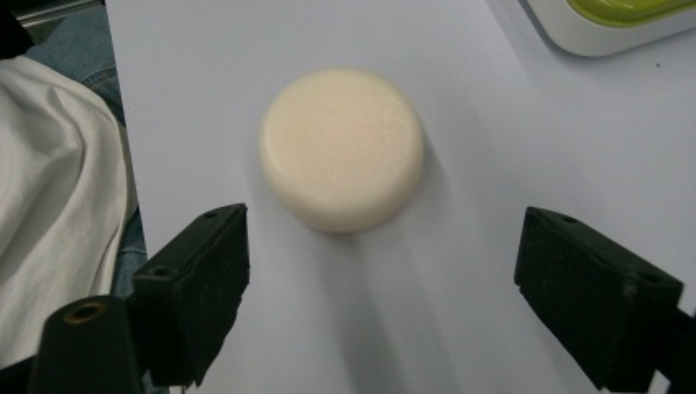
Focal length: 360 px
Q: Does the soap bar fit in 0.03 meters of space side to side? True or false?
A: False
